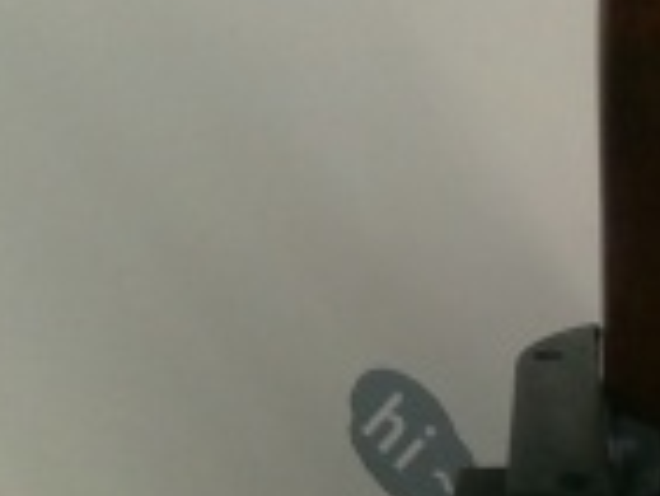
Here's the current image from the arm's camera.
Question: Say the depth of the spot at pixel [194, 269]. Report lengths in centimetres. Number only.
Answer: 20.4

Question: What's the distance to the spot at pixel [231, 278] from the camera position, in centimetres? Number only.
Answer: 20.0

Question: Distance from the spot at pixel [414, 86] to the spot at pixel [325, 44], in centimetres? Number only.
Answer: 1.9

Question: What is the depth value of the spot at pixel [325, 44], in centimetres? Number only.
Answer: 19.5

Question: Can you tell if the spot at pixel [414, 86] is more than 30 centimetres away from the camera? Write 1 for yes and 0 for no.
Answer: 0

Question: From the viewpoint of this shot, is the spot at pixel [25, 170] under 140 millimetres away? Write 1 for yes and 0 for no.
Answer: 0

